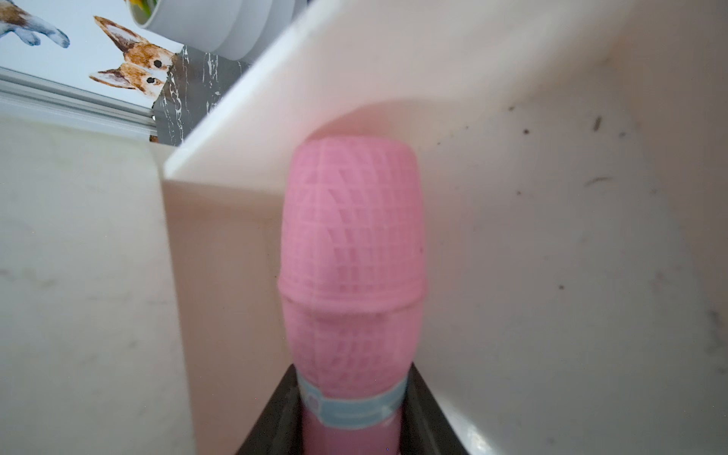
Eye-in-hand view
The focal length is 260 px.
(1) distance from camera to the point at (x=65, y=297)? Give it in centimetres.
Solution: The estimated depth of the point at (x=65, y=297) from the camera is 5.6 cm.
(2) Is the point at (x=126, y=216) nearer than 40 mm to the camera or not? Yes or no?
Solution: no
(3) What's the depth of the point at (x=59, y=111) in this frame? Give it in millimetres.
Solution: The range from the camera to the point at (x=59, y=111) is 466 mm.
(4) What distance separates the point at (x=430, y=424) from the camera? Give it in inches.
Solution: In camera coordinates, the point at (x=430, y=424) has a depth of 2.6 in.
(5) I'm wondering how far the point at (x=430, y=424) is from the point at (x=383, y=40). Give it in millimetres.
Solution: Going straight from the point at (x=383, y=40) to the point at (x=430, y=424) covers 84 mm.
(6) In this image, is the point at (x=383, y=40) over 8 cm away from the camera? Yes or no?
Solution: no
